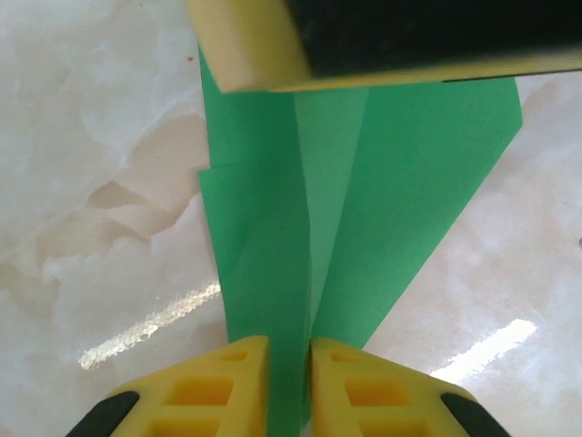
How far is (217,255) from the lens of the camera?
0.340 feet

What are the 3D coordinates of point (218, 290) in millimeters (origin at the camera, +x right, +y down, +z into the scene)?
(-20, 20, 103)

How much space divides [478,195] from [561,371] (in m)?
0.056

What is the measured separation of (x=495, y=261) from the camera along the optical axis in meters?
0.109

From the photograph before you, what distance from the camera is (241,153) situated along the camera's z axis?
0.106 m

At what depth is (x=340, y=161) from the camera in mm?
107

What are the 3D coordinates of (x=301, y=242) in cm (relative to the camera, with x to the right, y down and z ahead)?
(0.3, 0.7, 10.5)

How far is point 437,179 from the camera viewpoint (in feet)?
0.357

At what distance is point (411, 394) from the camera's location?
6.4cm

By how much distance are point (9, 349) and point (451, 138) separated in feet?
0.454

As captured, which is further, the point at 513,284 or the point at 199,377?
the point at 513,284

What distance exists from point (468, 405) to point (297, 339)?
0.166 ft

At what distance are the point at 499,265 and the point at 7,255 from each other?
0.461ft

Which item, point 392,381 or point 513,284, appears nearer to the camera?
point 392,381

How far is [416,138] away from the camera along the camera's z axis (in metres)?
0.109

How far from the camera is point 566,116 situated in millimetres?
114

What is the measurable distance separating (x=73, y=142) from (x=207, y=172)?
0.039m

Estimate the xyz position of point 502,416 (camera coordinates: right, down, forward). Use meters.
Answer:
(0.061, 0.057, 0.105)

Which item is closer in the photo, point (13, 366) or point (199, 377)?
point (199, 377)

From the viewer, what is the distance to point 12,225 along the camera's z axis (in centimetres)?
10.1

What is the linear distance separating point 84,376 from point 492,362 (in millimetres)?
115
